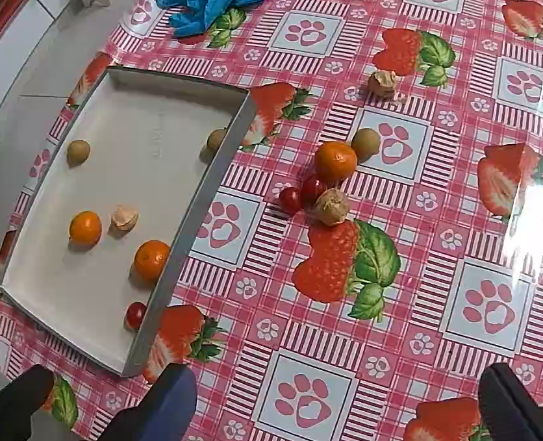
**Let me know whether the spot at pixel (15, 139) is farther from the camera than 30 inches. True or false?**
True.

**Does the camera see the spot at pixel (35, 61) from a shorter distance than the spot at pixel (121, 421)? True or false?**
False.

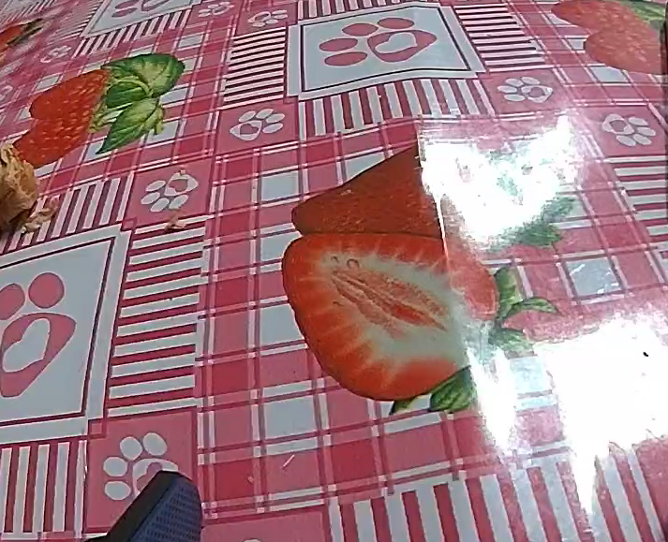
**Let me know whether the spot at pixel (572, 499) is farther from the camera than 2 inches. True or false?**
True.

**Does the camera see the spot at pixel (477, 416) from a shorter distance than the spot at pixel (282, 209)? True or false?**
True.

